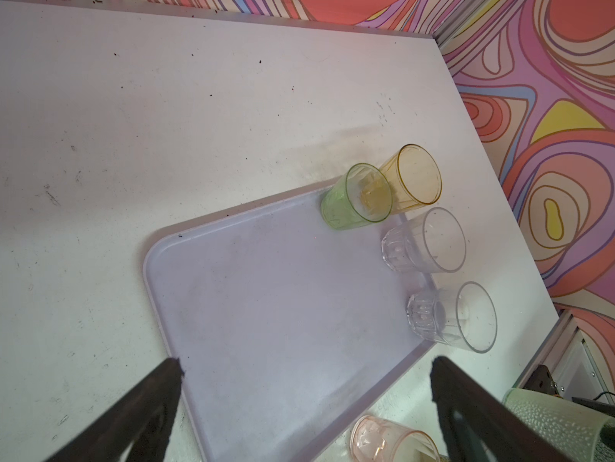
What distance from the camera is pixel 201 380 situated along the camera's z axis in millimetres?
264

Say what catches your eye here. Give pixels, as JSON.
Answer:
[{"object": "green glass", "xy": [354, 200]}, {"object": "amber glass", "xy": [413, 180]}]

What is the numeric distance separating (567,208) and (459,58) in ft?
1.42

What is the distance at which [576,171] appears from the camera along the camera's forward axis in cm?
55.8

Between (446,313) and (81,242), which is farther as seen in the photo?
(446,313)

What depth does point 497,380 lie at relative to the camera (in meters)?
0.47

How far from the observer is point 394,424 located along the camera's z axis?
0.977 ft

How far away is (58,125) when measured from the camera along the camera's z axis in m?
0.26

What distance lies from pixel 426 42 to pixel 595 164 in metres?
0.44

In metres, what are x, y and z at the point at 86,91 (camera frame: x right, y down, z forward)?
(-0.242, -0.143, 0.277)

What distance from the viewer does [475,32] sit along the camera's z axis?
0.63 metres

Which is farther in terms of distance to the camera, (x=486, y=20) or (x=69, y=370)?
(x=486, y=20)

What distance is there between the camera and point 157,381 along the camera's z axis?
3.27 inches

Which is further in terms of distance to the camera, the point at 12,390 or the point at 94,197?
the point at 94,197

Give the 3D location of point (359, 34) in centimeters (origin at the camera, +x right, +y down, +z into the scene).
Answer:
(10.7, -37.3, 51.8)

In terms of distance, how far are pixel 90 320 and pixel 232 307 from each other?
0.13 metres

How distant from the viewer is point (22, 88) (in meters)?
0.25

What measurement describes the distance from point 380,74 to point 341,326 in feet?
1.51
